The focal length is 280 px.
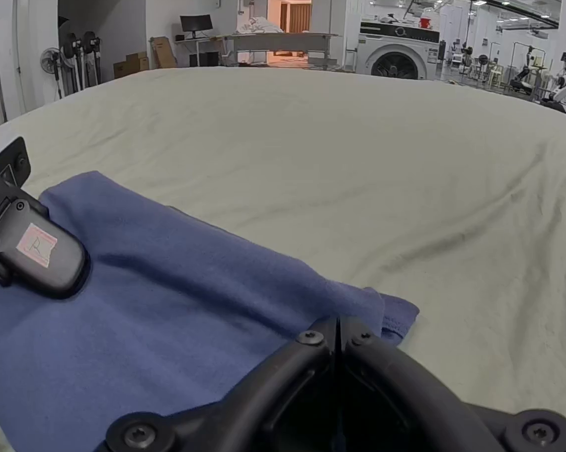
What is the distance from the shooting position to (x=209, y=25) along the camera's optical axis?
499.2 centimetres

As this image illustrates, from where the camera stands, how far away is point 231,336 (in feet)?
0.399

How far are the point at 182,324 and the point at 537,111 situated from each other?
3.327ft

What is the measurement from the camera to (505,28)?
4511 mm

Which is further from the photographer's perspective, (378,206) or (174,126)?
(174,126)

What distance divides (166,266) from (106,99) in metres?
0.733

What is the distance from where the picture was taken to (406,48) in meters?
1.545

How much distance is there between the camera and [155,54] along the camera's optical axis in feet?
14.890

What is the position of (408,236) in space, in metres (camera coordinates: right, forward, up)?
(0.084, 0.177, -0.009)

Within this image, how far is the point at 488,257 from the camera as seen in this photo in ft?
0.495

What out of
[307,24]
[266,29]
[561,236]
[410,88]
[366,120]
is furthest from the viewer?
[307,24]

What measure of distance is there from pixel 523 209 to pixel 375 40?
193.2 cm

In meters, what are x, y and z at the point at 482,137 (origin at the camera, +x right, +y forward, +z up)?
(0.294, 0.332, 0.131)

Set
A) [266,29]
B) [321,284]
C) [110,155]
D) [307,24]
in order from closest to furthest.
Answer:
[321,284] → [110,155] → [266,29] → [307,24]

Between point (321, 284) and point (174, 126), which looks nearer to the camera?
point (321, 284)

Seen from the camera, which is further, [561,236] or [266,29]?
[266,29]

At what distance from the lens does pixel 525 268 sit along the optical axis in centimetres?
13.7

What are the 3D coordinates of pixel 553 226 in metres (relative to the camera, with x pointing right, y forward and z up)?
(0.226, 0.163, -0.007)

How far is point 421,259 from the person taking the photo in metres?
0.159

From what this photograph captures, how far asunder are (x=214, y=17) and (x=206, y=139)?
707.2 centimetres

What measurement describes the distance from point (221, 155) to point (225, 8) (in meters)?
7.036

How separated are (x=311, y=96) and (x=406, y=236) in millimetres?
432

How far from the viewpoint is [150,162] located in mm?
293
